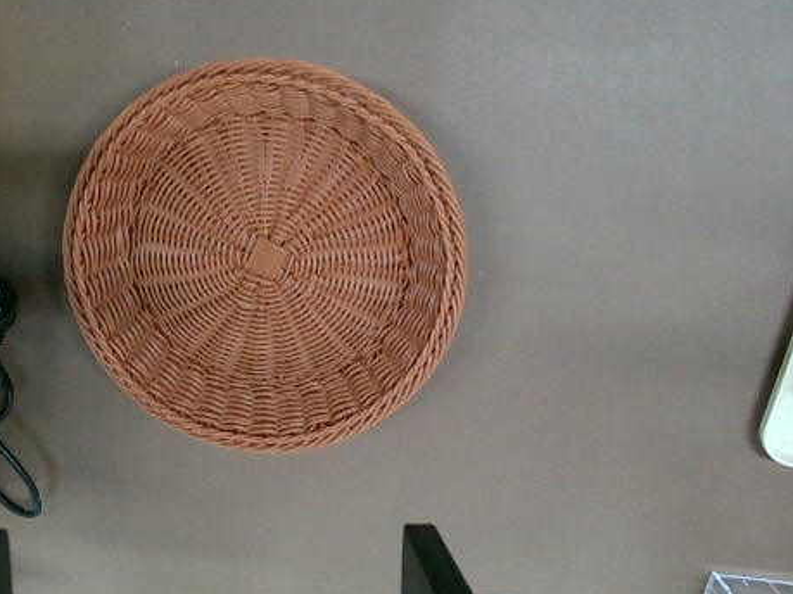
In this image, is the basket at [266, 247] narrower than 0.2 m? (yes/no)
no
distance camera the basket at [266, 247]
approx. 0.520 m
